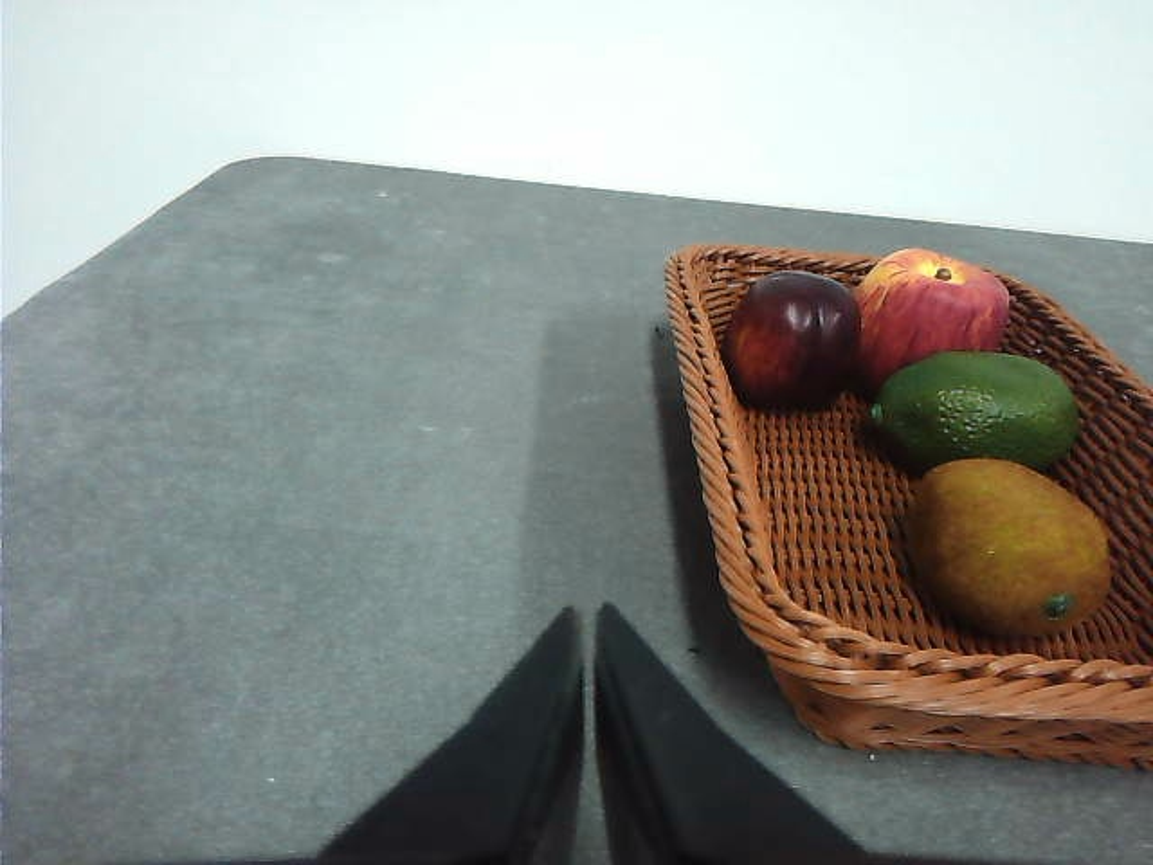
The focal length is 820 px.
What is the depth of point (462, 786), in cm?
7.6
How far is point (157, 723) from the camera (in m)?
0.231
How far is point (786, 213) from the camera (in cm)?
69.9
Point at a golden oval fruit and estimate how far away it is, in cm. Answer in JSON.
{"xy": [1007, 546], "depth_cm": 25.5}
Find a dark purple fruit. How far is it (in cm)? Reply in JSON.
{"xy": [793, 336], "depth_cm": 36.6}
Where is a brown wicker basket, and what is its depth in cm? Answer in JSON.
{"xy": [757, 543], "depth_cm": 22.6}
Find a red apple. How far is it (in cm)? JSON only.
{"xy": [932, 312], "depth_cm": 36.6}
